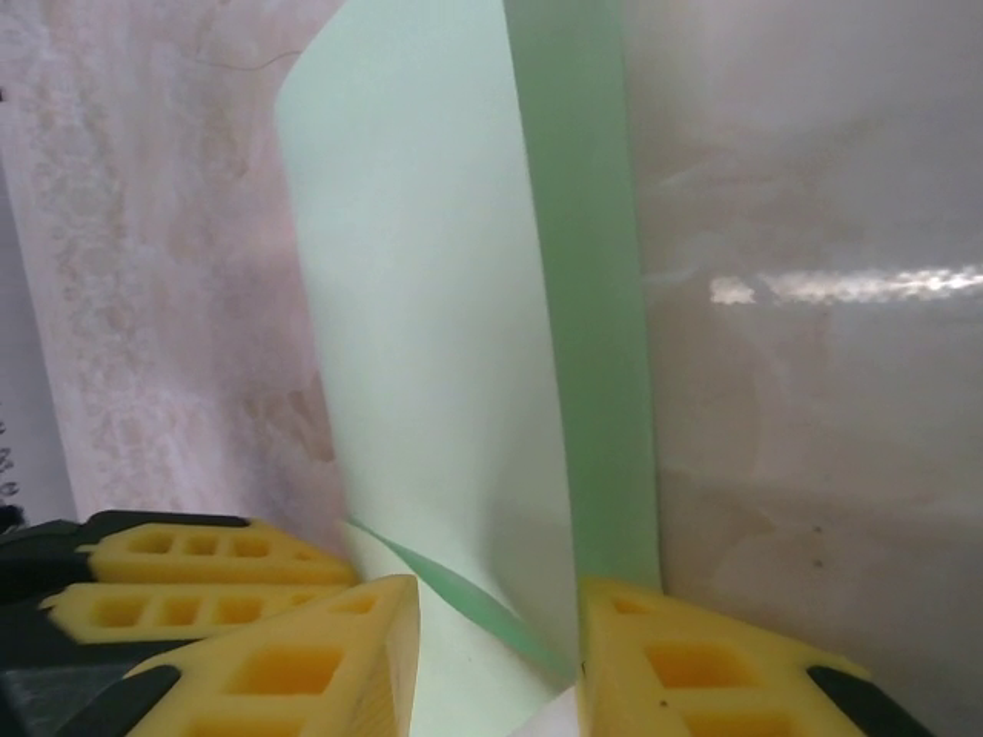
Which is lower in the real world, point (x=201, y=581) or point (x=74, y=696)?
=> point (x=201, y=581)
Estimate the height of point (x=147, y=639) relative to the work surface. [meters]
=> about 0.055 metres
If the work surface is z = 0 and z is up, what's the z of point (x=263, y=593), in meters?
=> about 0.030 metres
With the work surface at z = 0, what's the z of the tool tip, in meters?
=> about 0.019 metres
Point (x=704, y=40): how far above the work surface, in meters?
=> about 0.000 metres
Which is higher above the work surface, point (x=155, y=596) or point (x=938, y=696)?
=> point (x=155, y=596)
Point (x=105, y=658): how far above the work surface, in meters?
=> about 0.062 metres
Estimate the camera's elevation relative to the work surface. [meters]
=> about 0.077 metres
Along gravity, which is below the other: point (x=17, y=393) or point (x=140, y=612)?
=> point (x=17, y=393)
